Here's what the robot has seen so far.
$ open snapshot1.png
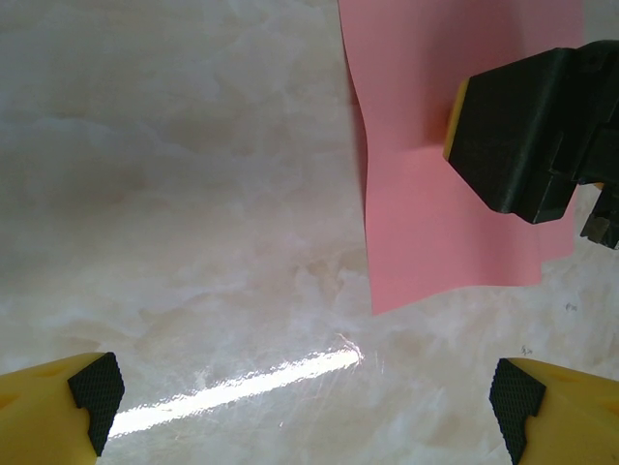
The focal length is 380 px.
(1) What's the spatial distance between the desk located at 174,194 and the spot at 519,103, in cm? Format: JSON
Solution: {"result_cm": 13.2}
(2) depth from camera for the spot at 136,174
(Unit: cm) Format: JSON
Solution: {"result_cm": 13.5}
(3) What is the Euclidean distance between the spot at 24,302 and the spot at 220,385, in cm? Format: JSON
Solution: {"result_cm": 7.7}
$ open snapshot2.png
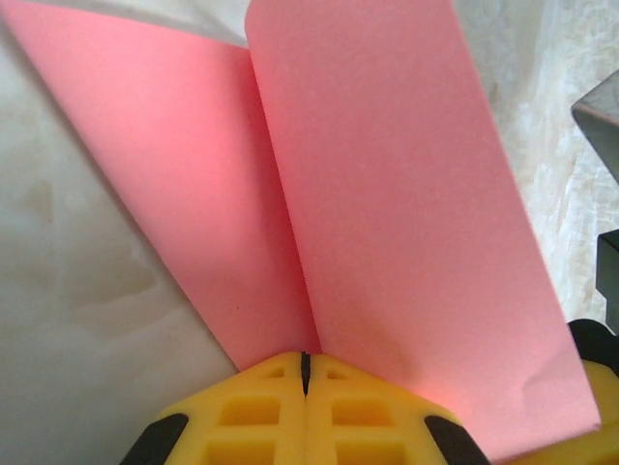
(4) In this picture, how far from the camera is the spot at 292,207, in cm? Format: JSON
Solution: {"result_cm": 8.2}
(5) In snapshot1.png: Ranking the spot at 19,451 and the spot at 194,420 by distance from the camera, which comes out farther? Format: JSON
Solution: {"result": "spot at 194,420"}
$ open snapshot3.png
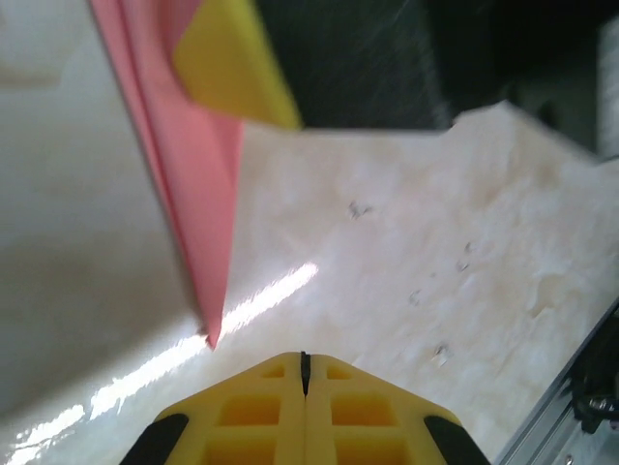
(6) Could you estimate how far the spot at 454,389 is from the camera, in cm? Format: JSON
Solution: {"result_cm": 20.5}
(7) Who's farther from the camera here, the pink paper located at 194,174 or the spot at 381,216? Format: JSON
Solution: {"result": "spot at 381,216"}
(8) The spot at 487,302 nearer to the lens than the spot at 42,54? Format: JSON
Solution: {"result": false}
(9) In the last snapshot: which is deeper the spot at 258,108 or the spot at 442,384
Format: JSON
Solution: {"result": "spot at 442,384"}
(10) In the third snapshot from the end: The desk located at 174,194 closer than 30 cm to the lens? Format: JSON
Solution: {"result": true}
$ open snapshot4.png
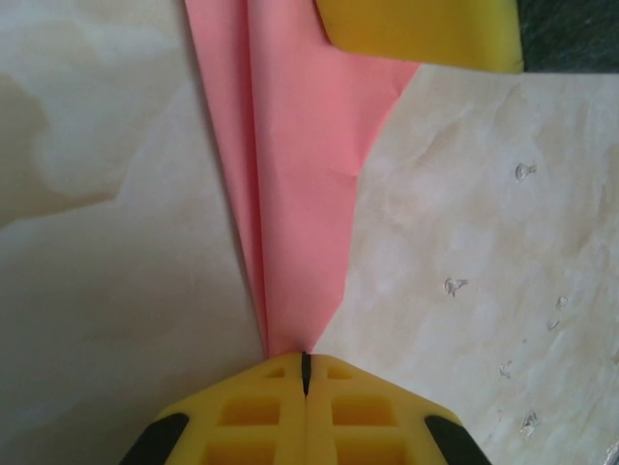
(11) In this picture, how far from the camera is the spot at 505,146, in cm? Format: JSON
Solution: {"result_cm": 13.3}
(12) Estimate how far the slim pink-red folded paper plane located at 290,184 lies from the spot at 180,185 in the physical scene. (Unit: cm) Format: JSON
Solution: {"result_cm": 2.3}
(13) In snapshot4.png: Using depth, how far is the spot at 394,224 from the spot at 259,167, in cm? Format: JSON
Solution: {"result_cm": 4.6}
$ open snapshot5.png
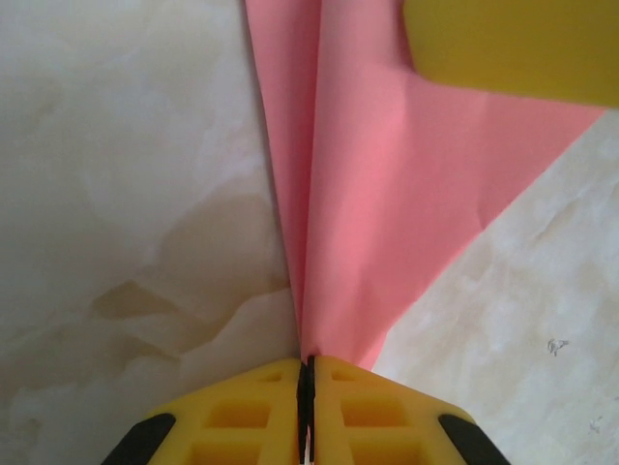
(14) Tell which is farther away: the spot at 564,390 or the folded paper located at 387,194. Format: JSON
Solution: {"result": "spot at 564,390"}
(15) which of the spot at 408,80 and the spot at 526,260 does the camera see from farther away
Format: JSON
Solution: {"result": "spot at 526,260"}
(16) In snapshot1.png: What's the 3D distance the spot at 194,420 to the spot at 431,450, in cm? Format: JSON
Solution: {"result_cm": 14.4}
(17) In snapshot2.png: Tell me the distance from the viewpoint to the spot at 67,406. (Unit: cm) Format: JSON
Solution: {"result_cm": 6.4}
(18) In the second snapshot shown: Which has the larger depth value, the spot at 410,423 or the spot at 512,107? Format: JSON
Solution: {"result": "spot at 512,107"}
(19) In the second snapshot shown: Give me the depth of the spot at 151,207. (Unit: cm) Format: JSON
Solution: {"result_cm": 7.0}
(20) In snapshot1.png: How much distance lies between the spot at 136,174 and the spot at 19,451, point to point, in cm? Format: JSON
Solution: {"result_cm": 9.3}
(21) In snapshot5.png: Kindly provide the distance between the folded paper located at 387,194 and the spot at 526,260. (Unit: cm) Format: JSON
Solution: {"result_cm": 6.1}
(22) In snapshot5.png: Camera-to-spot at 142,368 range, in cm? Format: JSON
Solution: {"result_cm": 7.8}
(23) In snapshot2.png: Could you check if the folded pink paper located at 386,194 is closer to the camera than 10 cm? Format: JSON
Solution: {"result": true}
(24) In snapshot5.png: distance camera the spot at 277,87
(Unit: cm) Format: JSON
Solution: {"result_cm": 7.8}
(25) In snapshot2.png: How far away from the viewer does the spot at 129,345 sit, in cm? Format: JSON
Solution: {"result_cm": 7.0}
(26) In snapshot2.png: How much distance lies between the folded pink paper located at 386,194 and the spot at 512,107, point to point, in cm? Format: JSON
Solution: {"result_cm": 13.7}
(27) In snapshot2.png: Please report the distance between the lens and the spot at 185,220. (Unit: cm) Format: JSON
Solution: {"result_cm": 7.4}
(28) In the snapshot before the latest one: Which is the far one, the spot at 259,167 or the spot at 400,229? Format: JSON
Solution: {"result": "spot at 400,229"}
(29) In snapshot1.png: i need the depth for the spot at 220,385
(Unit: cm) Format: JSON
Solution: {"result_cm": 15.6}
